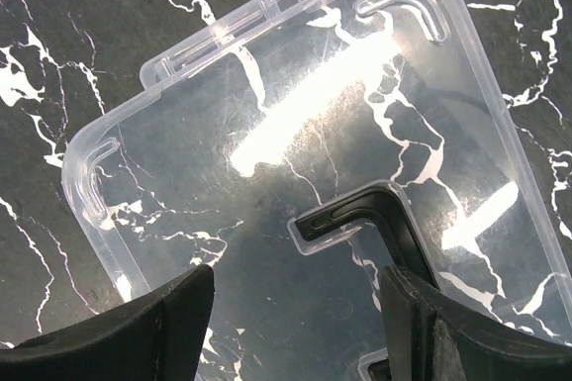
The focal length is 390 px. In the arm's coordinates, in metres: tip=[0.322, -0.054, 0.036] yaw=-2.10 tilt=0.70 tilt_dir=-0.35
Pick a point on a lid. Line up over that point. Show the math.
Lid: at (295, 105)
Where the gripper would land: (305, 255)
Gap right in the image ≈ -0.004 m
Gap up in the image ≈ 0.064 m
Image right, in the arm's axes = (cos(yaw), sin(yaw)) = (cos(-2.10), sin(-2.10)) = (-0.505, -0.863)
Image up, in the arm's axes = (-sin(yaw), cos(yaw)) = (0.863, -0.505)
Move = gap right * image right + gap up * image up = -0.004 * (-0.505, -0.863) + 0.064 * (0.863, -0.505) = (0.057, -0.029) m
New position = tip + move = (0.322, -0.054) + (0.057, -0.029) = (0.379, -0.083) m
Length of the move = sqrt(0.057^2 + (-0.029)^2) = 0.064 m
Already lined up (within 0.02 m)? 0.064 >= 0.02, so no
